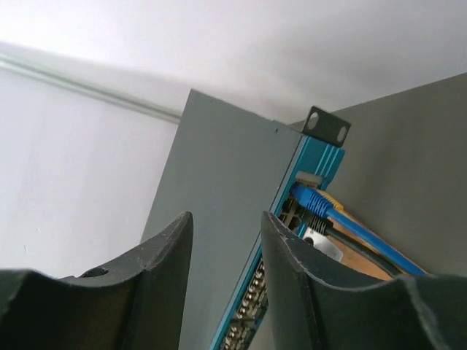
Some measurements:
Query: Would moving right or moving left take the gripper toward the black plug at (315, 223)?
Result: right
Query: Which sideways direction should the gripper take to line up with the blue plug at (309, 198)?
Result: right
